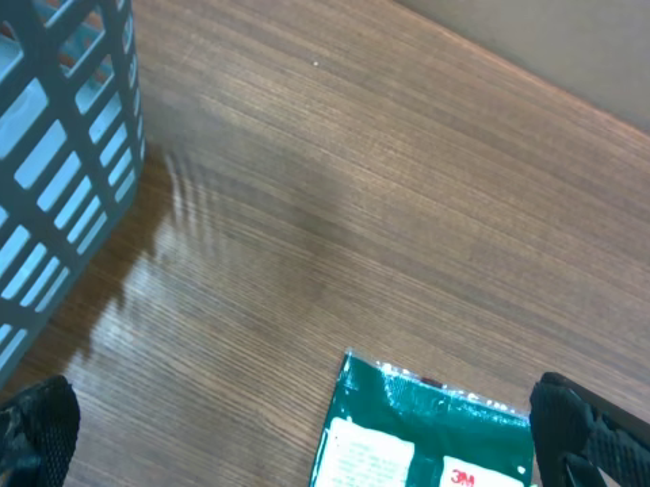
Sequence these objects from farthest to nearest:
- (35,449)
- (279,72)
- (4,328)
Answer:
(279,72)
(4,328)
(35,449)

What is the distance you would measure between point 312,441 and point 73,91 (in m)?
0.23

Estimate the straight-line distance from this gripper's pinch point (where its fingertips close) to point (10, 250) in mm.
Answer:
141

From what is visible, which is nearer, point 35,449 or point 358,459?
point 35,449

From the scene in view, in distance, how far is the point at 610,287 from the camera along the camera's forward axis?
0.36m

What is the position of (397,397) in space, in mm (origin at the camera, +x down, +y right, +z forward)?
(101, 47, 289)

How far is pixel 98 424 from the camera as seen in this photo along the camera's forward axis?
25.6 centimetres

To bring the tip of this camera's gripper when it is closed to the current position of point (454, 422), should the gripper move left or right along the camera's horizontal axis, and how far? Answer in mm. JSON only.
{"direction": "right", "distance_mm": 89}

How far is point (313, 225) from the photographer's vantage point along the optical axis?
32.8cm

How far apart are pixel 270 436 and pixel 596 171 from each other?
0.35 m

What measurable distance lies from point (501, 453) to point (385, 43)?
0.34 meters

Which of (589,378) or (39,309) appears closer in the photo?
(39,309)

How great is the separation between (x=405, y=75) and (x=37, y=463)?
1.284ft

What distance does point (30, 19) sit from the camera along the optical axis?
12.5 centimetres

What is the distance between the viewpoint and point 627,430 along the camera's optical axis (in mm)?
72

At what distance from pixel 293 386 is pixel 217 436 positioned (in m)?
0.06

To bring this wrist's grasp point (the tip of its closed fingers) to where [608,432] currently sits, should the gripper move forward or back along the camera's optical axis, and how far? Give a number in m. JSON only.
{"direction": "back", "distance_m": 0.021}

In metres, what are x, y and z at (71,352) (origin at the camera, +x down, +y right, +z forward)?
(0.068, -0.158, 0.266)

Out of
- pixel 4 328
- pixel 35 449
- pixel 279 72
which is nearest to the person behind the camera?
pixel 35 449

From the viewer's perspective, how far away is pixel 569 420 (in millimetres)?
81

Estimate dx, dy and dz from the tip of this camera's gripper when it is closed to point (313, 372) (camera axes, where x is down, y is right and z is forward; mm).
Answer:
(51, -3, 195)

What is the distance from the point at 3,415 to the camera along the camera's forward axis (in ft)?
0.24

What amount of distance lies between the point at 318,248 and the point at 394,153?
10.7cm

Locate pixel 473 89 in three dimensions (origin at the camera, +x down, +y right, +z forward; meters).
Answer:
(-0.140, 0.134, 0.404)

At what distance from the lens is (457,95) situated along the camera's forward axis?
0.40 meters

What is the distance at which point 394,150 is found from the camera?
0.36 meters

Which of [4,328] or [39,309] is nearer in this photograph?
[4,328]
